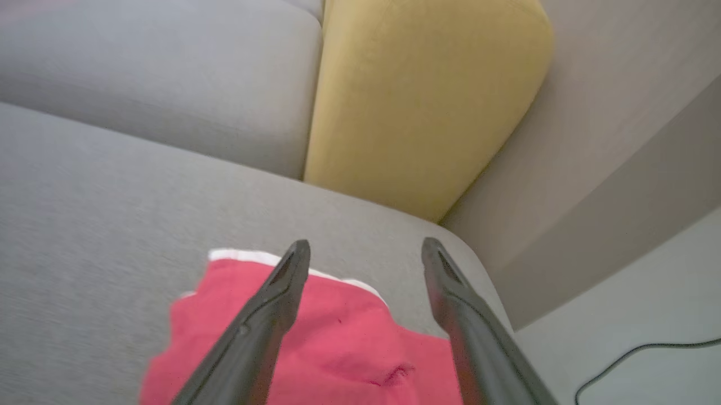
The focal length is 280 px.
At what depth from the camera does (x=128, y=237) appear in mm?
230

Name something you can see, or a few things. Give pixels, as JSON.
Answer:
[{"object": "dark cable", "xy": [661, 345]}]

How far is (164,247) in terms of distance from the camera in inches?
9.32

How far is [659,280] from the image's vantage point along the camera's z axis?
439 mm

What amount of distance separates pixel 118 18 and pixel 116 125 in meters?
0.277

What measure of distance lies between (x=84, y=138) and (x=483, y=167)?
22.73 inches

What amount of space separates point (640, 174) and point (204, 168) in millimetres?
541

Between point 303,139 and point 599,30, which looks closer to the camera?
point 599,30

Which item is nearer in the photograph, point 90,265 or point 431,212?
point 90,265

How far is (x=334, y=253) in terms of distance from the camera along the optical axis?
0.310m

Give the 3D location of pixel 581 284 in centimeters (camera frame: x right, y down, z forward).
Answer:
(41.0, 11.0, 50.8)

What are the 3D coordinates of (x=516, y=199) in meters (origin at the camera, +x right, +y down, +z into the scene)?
(0.253, -0.041, 0.451)

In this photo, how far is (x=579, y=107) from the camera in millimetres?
378

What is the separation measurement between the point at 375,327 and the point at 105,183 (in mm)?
288

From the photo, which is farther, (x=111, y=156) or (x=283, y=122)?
(x=283, y=122)

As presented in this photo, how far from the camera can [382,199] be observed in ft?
1.773

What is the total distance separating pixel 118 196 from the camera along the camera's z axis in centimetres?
25.4

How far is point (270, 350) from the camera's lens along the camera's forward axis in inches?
2.77
